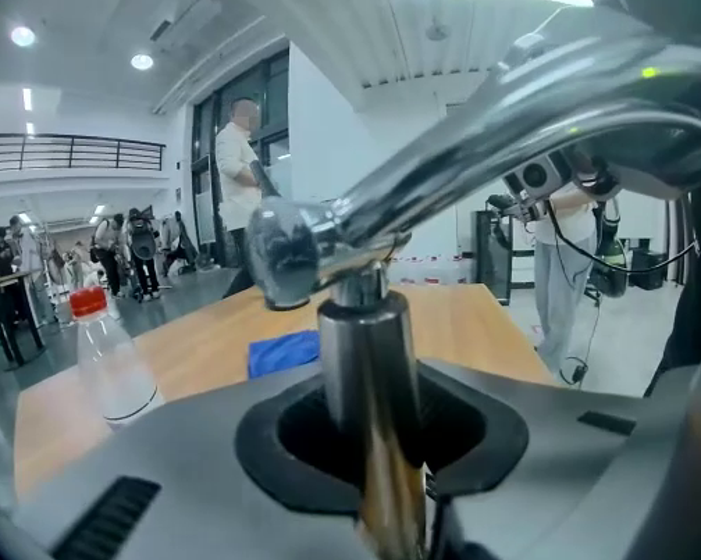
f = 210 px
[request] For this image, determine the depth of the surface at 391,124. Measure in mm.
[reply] roughly 2127 millimeters
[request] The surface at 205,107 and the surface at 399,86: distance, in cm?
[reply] roughly 472.1 centimeters
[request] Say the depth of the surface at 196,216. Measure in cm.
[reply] roughly 431.6 centimeters
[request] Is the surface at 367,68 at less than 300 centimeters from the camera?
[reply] yes
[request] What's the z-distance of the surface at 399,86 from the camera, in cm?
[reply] roughly 190.2 centimeters
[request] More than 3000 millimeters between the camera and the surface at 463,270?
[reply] no
